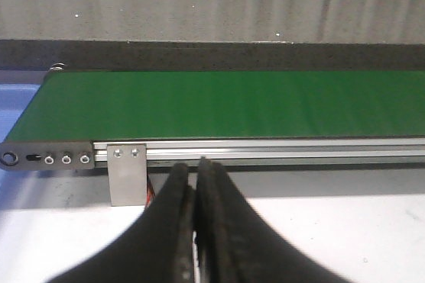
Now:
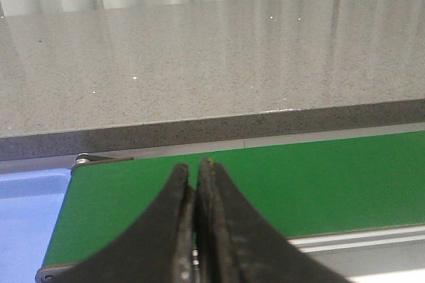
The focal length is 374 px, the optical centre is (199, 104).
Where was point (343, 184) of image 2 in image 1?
[334, 103]
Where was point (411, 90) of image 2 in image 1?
[405, 37]
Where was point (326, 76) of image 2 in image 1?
[320, 23]
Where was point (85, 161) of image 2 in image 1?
[61, 69]
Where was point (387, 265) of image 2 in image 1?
[374, 189]
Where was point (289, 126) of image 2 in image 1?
[279, 60]
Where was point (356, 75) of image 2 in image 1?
[350, 24]
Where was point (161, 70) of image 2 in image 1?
[150, 7]
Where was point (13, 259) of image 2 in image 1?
out of view
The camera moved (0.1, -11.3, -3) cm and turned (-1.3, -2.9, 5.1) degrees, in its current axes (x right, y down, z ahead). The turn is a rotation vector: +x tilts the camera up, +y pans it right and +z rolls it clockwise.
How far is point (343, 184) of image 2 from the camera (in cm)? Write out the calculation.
Match in image 1: (334, 103)
Lens distortion: small
Corrected for the turn = (334, 103) rotated by (1.3, 2.9, -5.1) degrees = (355, 81)
Shift in y = 81 - 184 = -103 px
Pixels from centre = 81 - 104 = -23 px
Depth = (focal length * move down - pixels from centre * move ahead) / shift = (374 * (-11.3) - (-23) * (-3)) / (-103) = (-4226.2 - 69) / (-103) = -4295.2 / (-103) = 41.7 cm
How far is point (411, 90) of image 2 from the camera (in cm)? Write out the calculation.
Match in image 1: (405, 37)
Lens distortion: small
Corrected for the turn = (405, 37) rotated by (1.3, 2.9, -5.1) degrees = (424, 7)
Shift in y = 7 - 90 = -83 px
Pixels from centre = 7 - 104 = -97 px
Depth = (focal length * move down - pixels from centre * move ahead) / shift = (374 * (-11.3) - (-97) * (-3)) / (-83) = (-4226.2 - 291) / (-83) = -4517.2 / (-83) = 54.4 cm
